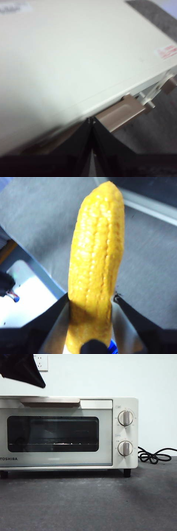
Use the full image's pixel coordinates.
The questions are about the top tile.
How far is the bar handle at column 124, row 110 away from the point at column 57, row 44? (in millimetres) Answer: Roughly 116 millimetres in a straight line.
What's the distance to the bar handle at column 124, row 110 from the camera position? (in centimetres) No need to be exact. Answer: About 19 centimetres from the camera.
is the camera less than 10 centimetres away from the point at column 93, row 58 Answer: nope
